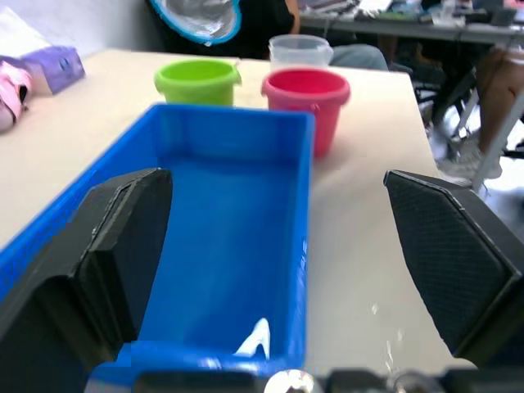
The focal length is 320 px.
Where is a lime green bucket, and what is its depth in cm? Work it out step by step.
Position in the image: (206, 82)
Edge pixels: (154, 79), (239, 83)
Apparent size = √((239 - 154)² + (83 - 79)²) = 85 px
Actual size ≈ 10.7 cm
Distance = focal length · actual size / apparent size = 320 · 10.7 / 85 = 40.3 cm
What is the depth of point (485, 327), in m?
0.062
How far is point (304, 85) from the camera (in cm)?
44.6
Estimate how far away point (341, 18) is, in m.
1.130
